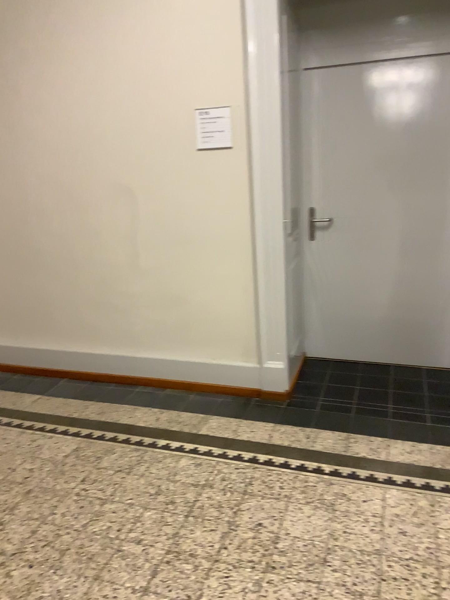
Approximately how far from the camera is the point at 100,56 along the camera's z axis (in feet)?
9.51

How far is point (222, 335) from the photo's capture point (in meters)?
3.15

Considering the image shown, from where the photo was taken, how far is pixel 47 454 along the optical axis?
2.66 m

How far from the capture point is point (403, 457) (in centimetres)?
244

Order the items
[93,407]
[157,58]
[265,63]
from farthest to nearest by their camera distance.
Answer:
[93,407] > [157,58] > [265,63]

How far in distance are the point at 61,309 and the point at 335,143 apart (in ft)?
7.19

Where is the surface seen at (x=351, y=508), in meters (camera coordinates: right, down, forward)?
(0.55, 0.93, 2.13)

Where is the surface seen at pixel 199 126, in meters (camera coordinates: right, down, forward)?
(-0.14, -0.94, 2.81)

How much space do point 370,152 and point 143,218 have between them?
1500 millimetres

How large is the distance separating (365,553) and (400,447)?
0.73 m

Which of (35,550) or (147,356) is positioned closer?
(35,550)

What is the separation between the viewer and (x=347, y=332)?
3559 mm

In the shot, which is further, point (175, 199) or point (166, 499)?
point (175, 199)

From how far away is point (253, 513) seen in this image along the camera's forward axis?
2.14 meters

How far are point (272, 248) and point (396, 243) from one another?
0.88 meters

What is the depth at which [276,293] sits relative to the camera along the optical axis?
3.13m

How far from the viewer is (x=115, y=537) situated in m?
2.06

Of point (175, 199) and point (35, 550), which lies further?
point (175, 199)

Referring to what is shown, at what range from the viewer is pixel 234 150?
278cm

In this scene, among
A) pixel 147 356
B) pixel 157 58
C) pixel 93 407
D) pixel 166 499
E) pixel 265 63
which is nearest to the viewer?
pixel 166 499

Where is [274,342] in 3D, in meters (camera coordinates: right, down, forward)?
(0.32, 0.31, 3.16)

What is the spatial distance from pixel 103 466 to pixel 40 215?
176 cm

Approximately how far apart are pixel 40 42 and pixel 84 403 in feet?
7.38
